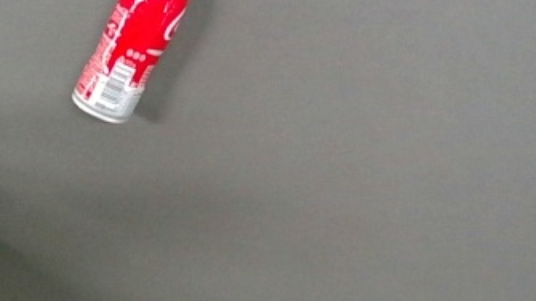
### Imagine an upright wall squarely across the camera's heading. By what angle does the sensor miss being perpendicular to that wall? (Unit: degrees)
16°

